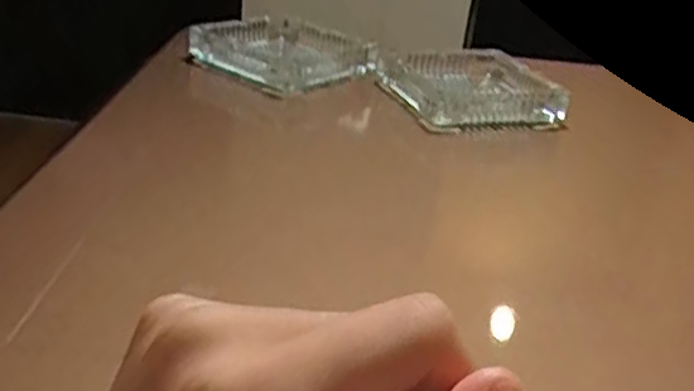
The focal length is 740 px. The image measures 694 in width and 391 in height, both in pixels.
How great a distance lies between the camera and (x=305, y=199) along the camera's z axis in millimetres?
639

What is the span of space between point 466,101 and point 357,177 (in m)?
0.227

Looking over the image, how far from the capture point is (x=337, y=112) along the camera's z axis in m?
0.922

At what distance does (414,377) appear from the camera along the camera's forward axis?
0.149m

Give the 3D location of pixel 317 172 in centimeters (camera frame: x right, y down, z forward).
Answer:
(-2.7, -2.1, 67.3)

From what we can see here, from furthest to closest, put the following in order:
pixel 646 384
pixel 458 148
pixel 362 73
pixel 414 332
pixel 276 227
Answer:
pixel 362 73 > pixel 458 148 > pixel 276 227 > pixel 646 384 > pixel 414 332

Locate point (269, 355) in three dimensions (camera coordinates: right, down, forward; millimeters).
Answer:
(-15, 32, 146)

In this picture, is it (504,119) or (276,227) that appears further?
(504,119)

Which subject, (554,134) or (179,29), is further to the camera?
(179,29)

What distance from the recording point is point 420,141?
831 mm

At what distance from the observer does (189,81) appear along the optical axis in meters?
0.927

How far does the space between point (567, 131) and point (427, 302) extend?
0.781 meters

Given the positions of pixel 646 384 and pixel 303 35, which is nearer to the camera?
pixel 646 384

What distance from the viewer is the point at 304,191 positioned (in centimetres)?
64.4

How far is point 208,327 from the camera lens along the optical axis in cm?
15.6

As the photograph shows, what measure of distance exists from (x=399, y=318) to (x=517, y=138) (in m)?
0.748

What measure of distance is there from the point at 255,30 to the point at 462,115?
33.1 centimetres

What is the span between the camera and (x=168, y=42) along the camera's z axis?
40.78 inches

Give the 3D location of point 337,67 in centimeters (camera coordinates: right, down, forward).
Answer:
(-1.2, -16.9, 96.9)

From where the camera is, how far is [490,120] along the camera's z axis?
33.60 inches

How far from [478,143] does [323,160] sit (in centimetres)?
22.0

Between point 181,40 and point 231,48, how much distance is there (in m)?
0.144

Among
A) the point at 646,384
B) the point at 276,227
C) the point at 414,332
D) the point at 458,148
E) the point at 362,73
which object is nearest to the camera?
the point at 414,332
